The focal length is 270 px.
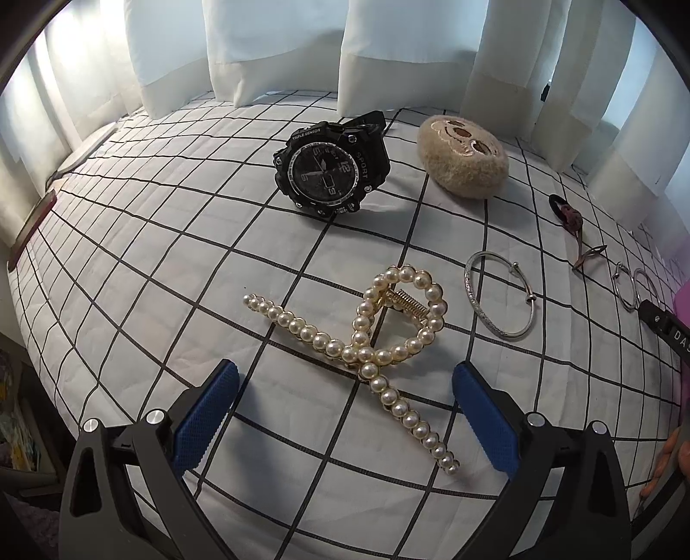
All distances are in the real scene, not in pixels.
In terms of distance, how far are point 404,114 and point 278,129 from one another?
0.433 ft

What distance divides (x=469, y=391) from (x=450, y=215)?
11.4 centimetres

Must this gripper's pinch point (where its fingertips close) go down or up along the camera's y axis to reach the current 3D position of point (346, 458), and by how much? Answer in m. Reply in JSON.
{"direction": "down", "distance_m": 0.038}

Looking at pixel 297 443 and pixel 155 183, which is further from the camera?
pixel 155 183

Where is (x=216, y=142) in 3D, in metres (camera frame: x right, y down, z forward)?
(-0.129, -0.147, 0.214)

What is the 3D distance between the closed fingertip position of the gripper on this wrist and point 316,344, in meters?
0.032

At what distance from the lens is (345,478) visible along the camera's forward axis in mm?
91

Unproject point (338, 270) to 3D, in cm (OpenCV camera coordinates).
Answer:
(-0.4, -0.9, 14.0)

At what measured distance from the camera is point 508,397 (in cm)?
7.5

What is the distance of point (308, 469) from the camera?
3.66 inches

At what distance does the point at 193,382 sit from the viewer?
110 millimetres

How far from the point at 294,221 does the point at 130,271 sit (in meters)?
0.125

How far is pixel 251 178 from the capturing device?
7.07 inches

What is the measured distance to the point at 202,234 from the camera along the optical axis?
0.154 m

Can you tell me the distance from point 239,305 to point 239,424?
0.198 feet

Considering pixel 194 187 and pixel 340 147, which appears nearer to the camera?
pixel 340 147

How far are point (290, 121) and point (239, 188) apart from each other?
11.1 cm

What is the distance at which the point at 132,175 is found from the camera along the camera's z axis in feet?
0.657

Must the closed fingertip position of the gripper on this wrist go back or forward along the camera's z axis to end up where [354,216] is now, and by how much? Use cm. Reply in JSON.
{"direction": "forward", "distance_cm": 2.7}

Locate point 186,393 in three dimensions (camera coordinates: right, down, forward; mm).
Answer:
(-57, 38, 77)

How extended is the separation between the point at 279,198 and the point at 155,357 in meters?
0.127

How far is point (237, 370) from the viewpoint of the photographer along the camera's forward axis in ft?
0.359

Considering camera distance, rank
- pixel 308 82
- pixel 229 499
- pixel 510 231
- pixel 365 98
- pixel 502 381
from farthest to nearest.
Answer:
pixel 308 82 → pixel 365 98 → pixel 510 231 → pixel 502 381 → pixel 229 499

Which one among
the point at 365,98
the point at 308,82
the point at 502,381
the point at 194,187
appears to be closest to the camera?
the point at 502,381

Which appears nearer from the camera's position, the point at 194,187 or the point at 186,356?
the point at 186,356

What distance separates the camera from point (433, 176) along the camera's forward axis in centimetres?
16.5

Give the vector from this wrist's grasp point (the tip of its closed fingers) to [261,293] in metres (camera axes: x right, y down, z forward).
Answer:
(-0.043, -0.032, 0.003)
